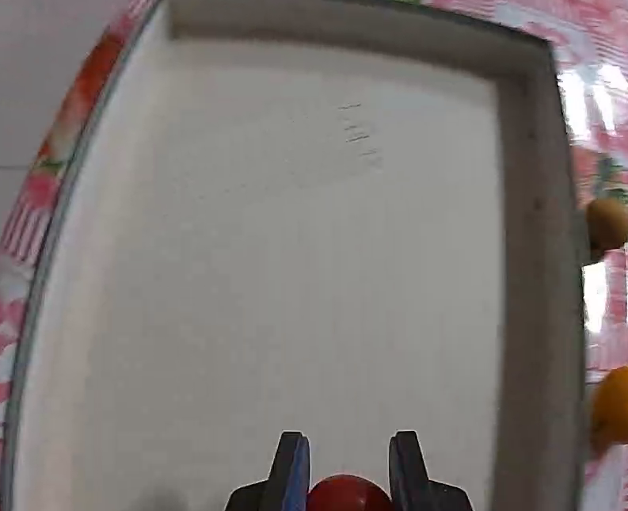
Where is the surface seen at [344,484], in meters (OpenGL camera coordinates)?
(0.007, -0.056, -0.111)

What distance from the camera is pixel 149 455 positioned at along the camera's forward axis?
0.578 ft

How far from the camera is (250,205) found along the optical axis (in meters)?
0.217

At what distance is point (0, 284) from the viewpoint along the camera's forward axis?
17.3 centimetres

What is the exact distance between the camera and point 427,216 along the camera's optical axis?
218 millimetres

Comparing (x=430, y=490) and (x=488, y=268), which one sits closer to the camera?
(x=430, y=490)

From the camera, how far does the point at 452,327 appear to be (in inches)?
7.84

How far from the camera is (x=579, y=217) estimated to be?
0.187 metres

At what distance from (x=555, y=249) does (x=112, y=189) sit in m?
0.205

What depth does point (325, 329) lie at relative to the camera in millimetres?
198

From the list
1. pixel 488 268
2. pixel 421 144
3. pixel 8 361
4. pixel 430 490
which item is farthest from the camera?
pixel 421 144

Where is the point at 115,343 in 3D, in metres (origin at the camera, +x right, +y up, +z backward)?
(-0.085, -0.035, -0.193)

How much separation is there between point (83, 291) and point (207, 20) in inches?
6.31

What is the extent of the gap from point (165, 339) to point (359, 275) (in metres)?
0.085

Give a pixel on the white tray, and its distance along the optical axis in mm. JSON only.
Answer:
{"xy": [535, 113], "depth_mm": 244}

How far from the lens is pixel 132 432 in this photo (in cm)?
17.9

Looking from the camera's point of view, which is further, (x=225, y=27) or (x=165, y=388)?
(x=225, y=27)

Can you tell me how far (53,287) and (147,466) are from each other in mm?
80
